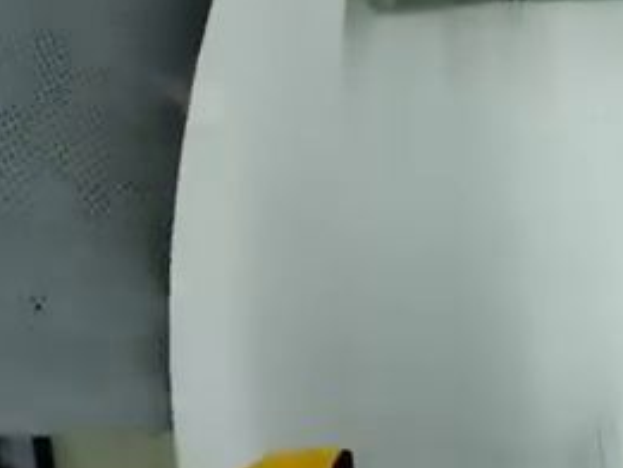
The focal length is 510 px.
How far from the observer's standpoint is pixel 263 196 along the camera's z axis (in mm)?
181

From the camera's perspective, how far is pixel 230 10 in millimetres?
213

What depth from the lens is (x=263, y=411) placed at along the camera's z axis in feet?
0.535

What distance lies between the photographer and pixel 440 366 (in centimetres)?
14.4

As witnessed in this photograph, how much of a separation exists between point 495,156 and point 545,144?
0.055 feet

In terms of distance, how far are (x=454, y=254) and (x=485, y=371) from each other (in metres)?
0.037

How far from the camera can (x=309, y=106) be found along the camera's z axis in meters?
0.183

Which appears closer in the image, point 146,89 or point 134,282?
point 134,282

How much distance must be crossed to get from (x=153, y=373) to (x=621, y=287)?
0.556 feet

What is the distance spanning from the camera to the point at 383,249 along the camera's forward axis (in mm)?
159

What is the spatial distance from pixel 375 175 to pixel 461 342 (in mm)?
61

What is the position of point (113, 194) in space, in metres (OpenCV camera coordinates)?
(-0.084, -0.015, 0.199)

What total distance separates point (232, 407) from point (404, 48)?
0.459 feet

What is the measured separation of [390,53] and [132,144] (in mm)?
116

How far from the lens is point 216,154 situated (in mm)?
194

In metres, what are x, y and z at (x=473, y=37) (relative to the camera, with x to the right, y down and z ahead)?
(0.055, -0.071, 0.165)

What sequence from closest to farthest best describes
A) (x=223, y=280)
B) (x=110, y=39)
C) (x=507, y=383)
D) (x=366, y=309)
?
(x=507, y=383) < (x=366, y=309) < (x=223, y=280) < (x=110, y=39)

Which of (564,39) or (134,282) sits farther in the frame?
(134,282)

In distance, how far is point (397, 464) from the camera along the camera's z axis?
143 millimetres

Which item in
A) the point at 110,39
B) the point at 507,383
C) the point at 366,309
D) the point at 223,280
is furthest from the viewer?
the point at 110,39

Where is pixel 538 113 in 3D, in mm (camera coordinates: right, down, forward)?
(72, -40, 150)

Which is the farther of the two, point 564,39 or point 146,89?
point 146,89

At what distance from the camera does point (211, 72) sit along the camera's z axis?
0.206 m
